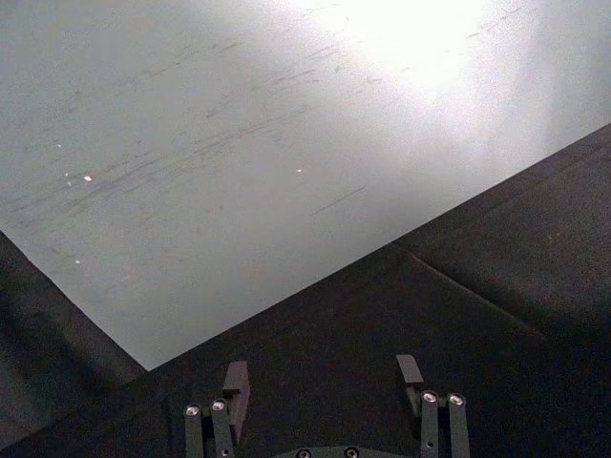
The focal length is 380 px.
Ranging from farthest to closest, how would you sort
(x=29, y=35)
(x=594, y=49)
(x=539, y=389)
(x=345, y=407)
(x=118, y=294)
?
(x=594, y=49) > (x=118, y=294) > (x=29, y=35) > (x=345, y=407) > (x=539, y=389)

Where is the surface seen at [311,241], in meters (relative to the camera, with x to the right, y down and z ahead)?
(0.009, 0.037, 0.742)

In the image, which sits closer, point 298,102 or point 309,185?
point 298,102

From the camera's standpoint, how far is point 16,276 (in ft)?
1.63

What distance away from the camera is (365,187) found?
745 millimetres

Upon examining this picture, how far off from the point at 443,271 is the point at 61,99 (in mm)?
568

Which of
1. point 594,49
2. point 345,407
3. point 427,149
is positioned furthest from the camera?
point 594,49

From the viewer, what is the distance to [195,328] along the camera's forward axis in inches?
28.17

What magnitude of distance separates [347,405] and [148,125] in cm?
50.8

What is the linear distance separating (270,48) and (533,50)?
561 millimetres

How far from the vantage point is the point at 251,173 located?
66.2 cm

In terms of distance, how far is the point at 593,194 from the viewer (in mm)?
386

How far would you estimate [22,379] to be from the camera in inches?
20.16

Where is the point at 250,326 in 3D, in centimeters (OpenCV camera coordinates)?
(-6.0, 11.0, 40.0)

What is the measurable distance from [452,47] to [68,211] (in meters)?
0.74

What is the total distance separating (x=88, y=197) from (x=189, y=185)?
155 mm

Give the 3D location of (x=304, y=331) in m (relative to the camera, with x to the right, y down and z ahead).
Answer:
(-0.003, 0.104, 0.362)

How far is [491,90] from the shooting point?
0.77 meters

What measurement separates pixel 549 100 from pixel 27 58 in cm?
98.3

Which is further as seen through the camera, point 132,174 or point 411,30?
point 411,30

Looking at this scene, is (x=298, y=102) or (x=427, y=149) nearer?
(x=298, y=102)

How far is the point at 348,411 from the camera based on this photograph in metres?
0.27

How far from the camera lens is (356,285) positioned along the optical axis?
395 mm
